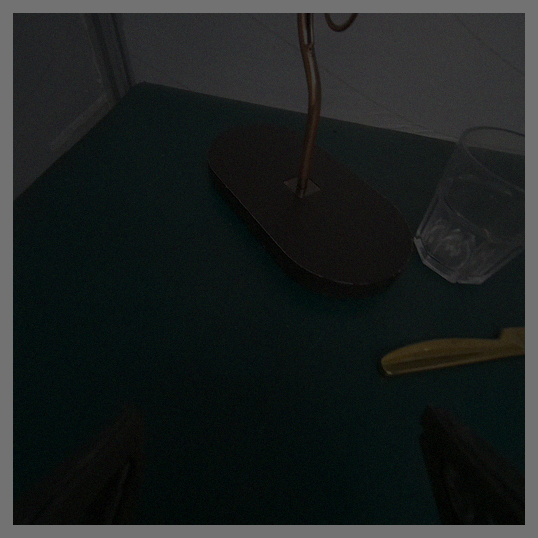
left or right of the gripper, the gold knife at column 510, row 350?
right

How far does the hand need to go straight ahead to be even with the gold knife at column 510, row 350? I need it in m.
0.089

